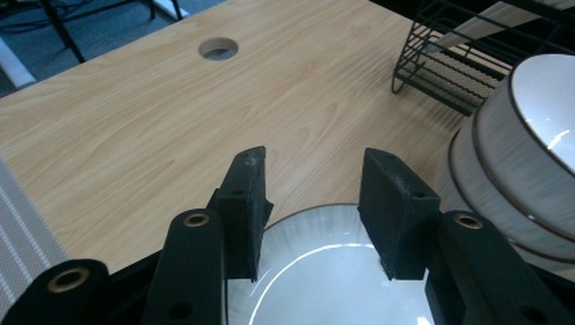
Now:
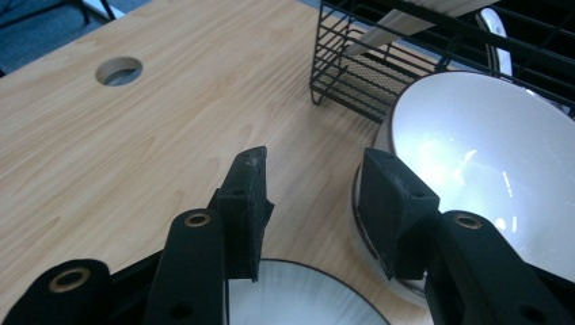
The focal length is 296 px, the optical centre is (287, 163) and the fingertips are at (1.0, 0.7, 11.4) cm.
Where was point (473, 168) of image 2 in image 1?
[565, 148]
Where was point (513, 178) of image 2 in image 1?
out of view
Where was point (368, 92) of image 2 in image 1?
[443, 87]
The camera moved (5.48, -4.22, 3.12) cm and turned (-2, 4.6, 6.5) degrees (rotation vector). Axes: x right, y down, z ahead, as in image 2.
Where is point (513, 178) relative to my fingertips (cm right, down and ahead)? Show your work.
Same point in image 1: out of view, so can't triangulate
Estimated depth ≈ 17.0 cm
Right of the camera = (x − centre x) × depth / focal length = (513 − 287) × 17.0 / 296 = 13.0 cm
Down from the camera = (y − centre y) × depth / focal length = (178 − 163) × 17.0 / 296 = 0.9 cm
Offset = (right, down, depth) − fingertips = (13.0, 0.9, 17.0) − (1.0, 0.7, 11.4) = (12.0, 0.2, 5.6) cm
If I closed now, would that point be between the fingertips? no
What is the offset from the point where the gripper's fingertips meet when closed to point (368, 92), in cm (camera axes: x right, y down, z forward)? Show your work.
Same point in image 1: (443, 87)
Lens distortion: small
Without the rotation = (443, 87) rotated by (2, -4.6, -6.5) degrees = (406, 63)
Parallax in x = 406 − 368 = 38 px
Pixels from centre = 406 − 287 = 119 px
Depth = (focal length × move right − pixels from centre × move ahead) / parallax = (296 × 5.48 − 119 × 3.12) / 38 = (1622.08 − 371.28) / 38 = 1250.8 / 38 = 32.9 cm
Right of the camera = (x − centre x) × depth / focal length = (368 − 287) × 32.9 / 296 = 9.0 cm
Down from the camera = (y − centre y) × depth / focal length = (92 − 163) × 32.9 / 296 = -7.9 cm
Offset = (right, down, depth) − fingertips = (9.0, -7.9, 32.9) − (1.0, 0.7, 11.4) = (8.0, -8.6, 21.5) cm
If I closed now, would that point be between the fingertips? no
